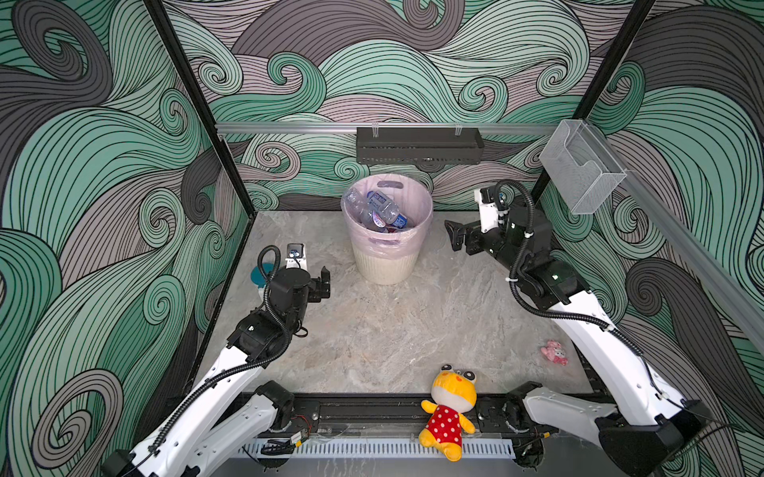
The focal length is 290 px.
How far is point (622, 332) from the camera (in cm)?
80.3
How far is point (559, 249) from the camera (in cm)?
106.1
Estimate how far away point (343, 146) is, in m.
1.041
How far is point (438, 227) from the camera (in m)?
1.193
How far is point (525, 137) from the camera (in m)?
1.014
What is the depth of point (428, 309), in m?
0.951
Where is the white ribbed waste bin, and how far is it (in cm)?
(375, 268), 92.6 cm
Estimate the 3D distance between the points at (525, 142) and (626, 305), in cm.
59.4
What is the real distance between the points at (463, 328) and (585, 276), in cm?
43.7
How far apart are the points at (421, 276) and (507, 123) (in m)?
0.595
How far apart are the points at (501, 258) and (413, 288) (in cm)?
48.2
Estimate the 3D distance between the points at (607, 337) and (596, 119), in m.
0.761
